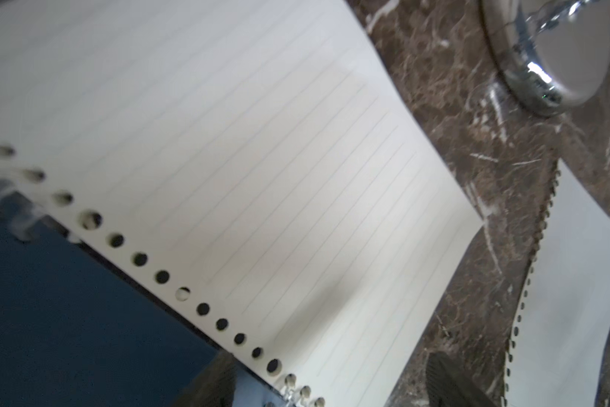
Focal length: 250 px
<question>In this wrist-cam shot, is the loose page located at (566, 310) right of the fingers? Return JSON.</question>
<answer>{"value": true}</answer>
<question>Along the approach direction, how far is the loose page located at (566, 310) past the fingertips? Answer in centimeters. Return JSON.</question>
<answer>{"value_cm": 10.0}</answer>
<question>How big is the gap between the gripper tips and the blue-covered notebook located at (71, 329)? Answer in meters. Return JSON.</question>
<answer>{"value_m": 0.092}</answer>
